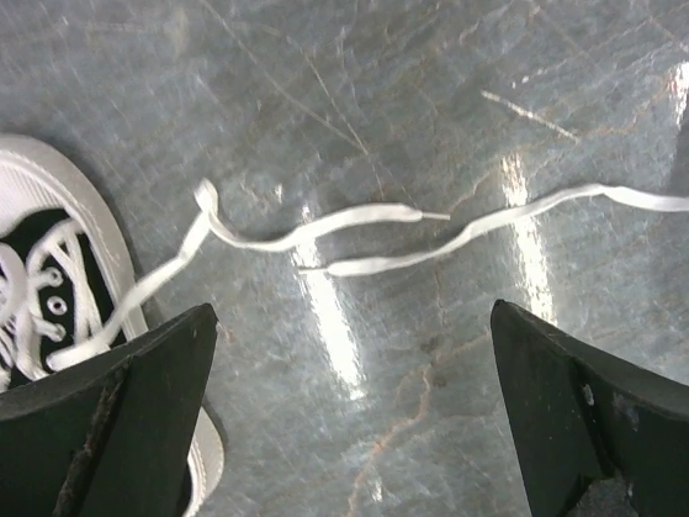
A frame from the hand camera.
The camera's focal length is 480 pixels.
| point x=14, y=70 z distance from camera | 27.7 cm |
| point x=646, y=138 z distance from camera | 28.5 cm |
| point x=404, y=495 z distance from camera | 34.3 cm |
| point x=180, y=180 z distance from camera | 29.1 cm |
| point x=499, y=178 z distance from camera | 29.1 cm |
| point x=533, y=6 z distance from camera | 26.8 cm |
| point x=404, y=495–point x=646, y=138 distance | 28.5 cm |
